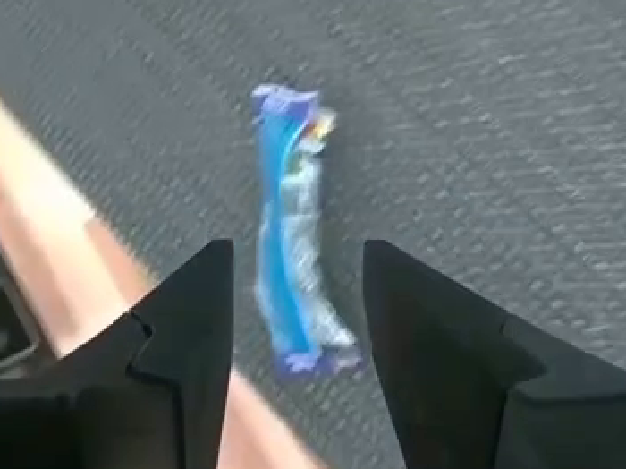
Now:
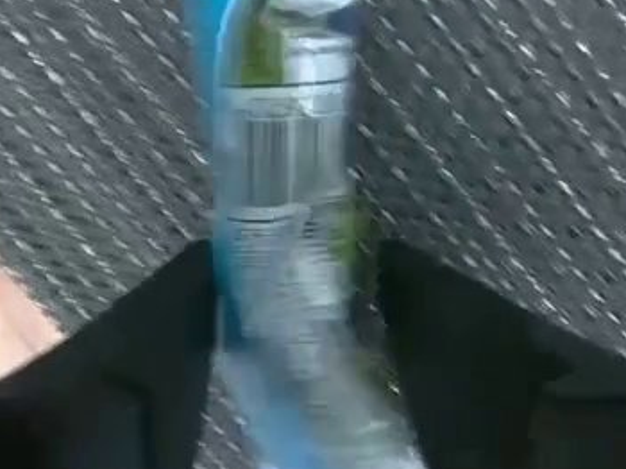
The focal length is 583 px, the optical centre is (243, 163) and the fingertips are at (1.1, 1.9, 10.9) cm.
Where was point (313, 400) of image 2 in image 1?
[308, 296]
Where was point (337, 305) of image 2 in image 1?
[315, 258]
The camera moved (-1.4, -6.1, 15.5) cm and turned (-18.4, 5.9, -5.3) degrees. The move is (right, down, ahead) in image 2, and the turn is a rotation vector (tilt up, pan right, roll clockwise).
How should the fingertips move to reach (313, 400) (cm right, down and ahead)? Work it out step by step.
Same point in image 1: (308, 296)
Lens distortion: small
With the camera's turn undone = (308, 296) rotated by (18.4, -5.9, 5.3) degrees = (243, 109)
Parallax in y = 109 - 400 = -291 px
Pixels from centre = 109 - 163 = -54 px
Depth = (focal length * move down - pixels from centre * move ahead) / parallax = (583 * (-6.1) - (-54) * 15.5) / (-291) = (-3556.3 - (-837)) / (-291) = -2719.3 / (-291) = 9.3 cm
Right of the camera = (x - centre x) * depth / focal length = (313 - 243) * 9.3 / 583 = 1.1 cm
Down from the camera = (y - centre y) * depth / focal length = (400 - 163) * 9.3 / 583 = 3.8 cm
Offset = (right, down, depth) - fingertips = (1.1, 3.8, 9.3) - (1.1, 1.9, 10.9) = (0.0, 1.9, -1.6) cm
Would closing now pinch that exact spot? maybe
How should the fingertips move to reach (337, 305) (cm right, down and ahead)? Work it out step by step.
Same point in image 1: (315, 258)
Lens distortion: small
With the camera's turn undone = (315, 258) rotated by (18.4, -5.9, 5.3) degrees = (254, 73)
Parallax in y = 73 - 305 = -232 px
Pixels from centre = 73 - 163 = -90 px
Depth = (focal length * move down - pixels from centre * move ahead) / parallax = (583 * (-6.1) - (-90) * 15.5) / (-232) = (-3556.3 - (-1395)) / (-232) = -2161.3 / (-232) = 9.3 cm
Right of the camera = (x - centre x) * depth / focal length = (337 - 243) * 9.3 / 583 = 1.5 cm
Down from the camera = (y - centre y) * depth / focal length = (305 - 163) * 9.3 / 583 = 2.3 cm
Offset = (right, down, depth) - fingertips = (1.5, 2.3, 9.3) - (1.1, 1.9, 10.9) = (0.4, 0.4, -1.6) cm
Would closing now pinch that exact spot? yes
